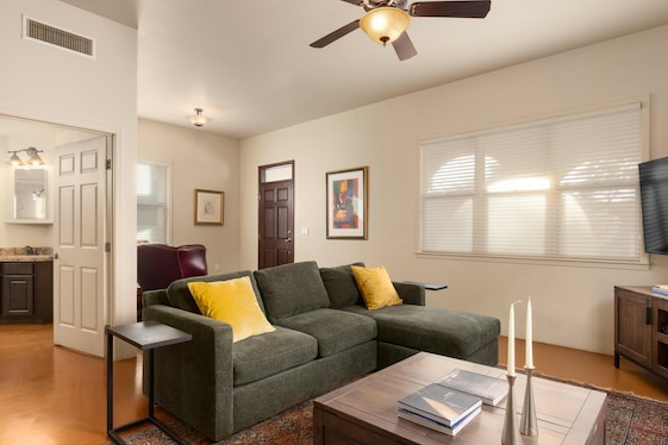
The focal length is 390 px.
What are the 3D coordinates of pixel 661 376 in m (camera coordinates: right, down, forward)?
(2.35, 1.10, 2.74)

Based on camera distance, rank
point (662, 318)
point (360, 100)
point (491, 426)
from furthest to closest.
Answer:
point (360, 100), point (662, 318), point (491, 426)

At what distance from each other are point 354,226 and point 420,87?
2075 millimetres

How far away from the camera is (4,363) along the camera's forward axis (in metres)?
3.38

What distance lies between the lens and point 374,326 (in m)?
3.08

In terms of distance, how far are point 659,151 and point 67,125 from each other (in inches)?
197

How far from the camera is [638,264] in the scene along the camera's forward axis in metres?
3.42

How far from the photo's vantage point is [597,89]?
364cm

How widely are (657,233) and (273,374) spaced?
324cm

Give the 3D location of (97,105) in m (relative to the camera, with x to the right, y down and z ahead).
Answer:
(-2.04, -1.01, 3.34)

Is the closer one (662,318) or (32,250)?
(662,318)

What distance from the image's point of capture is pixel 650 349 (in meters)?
2.82

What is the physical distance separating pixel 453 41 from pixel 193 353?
11.2 feet

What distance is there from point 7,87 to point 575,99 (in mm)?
4844

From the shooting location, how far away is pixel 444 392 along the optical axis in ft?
5.55

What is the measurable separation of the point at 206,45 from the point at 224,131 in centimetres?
322

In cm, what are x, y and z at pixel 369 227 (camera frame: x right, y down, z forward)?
(51, 8, 544)

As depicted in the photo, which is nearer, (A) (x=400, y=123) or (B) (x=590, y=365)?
(B) (x=590, y=365)

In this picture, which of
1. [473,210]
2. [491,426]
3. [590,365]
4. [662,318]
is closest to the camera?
[491,426]

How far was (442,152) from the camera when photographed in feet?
15.5

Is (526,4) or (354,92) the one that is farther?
(354,92)

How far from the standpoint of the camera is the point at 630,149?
3478mm

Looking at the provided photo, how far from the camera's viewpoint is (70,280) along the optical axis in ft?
12.6
